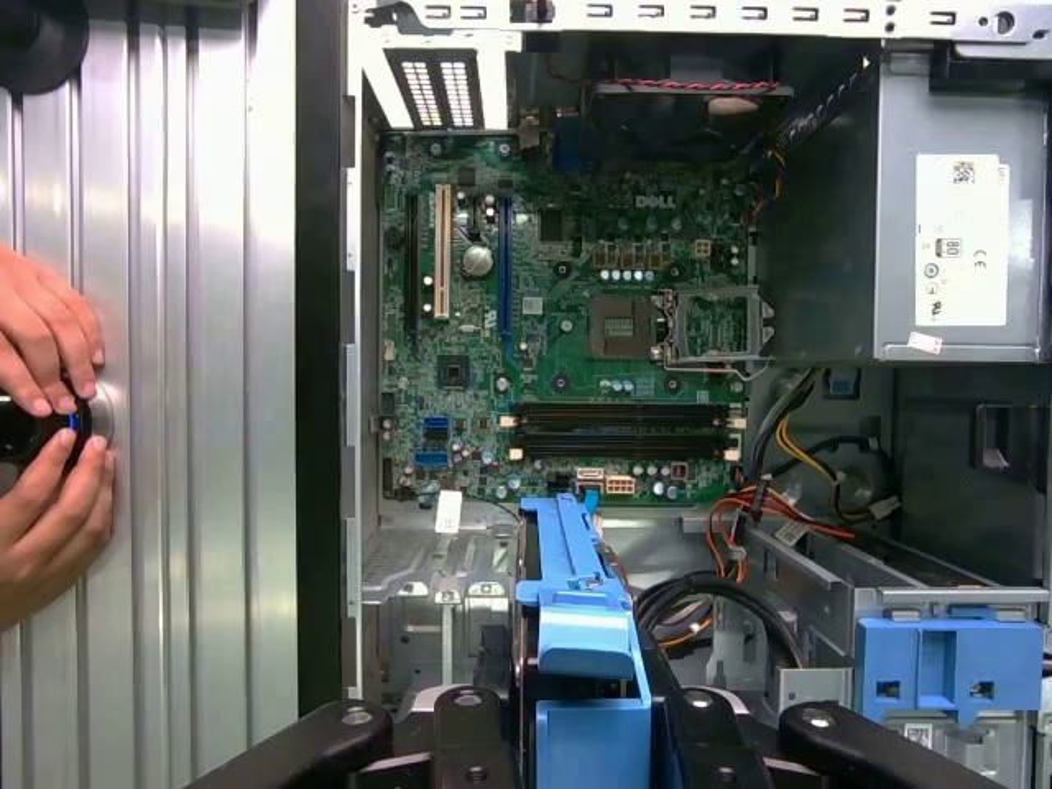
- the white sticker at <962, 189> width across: 1.7in.
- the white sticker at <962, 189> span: 3.1in.
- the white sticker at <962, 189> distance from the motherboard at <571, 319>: 8.8in.
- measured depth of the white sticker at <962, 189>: 11.5in.
